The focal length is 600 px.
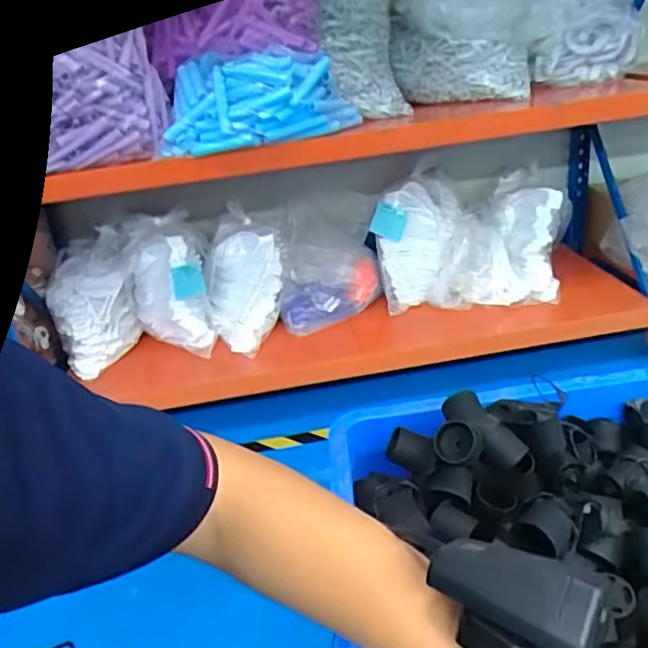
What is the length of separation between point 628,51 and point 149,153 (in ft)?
4.083

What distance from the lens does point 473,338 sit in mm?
1736

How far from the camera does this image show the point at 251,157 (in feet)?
4.351

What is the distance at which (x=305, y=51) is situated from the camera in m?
1.262

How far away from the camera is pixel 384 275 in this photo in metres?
1.837

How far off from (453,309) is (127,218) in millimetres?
1016

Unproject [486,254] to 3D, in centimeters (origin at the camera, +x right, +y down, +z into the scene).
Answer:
(47.8, -20.5, 176.9)

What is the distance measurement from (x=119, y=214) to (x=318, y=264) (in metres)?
0.608

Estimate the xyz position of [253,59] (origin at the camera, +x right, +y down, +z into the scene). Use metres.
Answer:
(-0.158, -0.593, 1.348)

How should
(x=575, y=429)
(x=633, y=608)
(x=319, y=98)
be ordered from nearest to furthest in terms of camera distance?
1. (x=633, y=608)
2. (x=575, y=429)
3. (x=319, y=98)

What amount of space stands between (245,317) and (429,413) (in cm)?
126.4

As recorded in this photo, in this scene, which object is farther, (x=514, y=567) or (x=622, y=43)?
(x=622, y=43)

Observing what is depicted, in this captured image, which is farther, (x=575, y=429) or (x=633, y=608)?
(x=575, y=429)

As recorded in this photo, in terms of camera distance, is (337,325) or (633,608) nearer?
(633,608)

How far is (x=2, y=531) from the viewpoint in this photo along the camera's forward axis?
0.231 meters

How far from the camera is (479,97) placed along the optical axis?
157.0cm

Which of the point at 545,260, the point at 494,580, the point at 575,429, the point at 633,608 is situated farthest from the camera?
the point at 545,260

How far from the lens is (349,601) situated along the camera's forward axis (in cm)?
30.1

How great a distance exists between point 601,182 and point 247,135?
4.281ft

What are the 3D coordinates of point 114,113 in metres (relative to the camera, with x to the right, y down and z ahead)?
(-0.455, -0.458, 1.309)

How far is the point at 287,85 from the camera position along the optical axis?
4.229 ft

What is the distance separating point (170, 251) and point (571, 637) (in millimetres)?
1552

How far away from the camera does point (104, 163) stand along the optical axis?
1.340 metres
